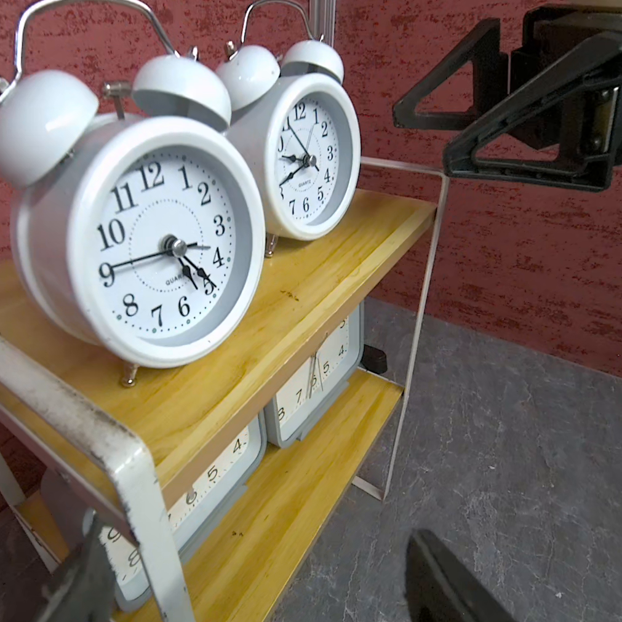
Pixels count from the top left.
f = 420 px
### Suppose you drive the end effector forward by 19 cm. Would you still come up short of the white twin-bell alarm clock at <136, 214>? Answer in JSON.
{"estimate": false}

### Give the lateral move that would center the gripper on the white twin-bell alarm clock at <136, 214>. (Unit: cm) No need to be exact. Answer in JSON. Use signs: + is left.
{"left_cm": 4}

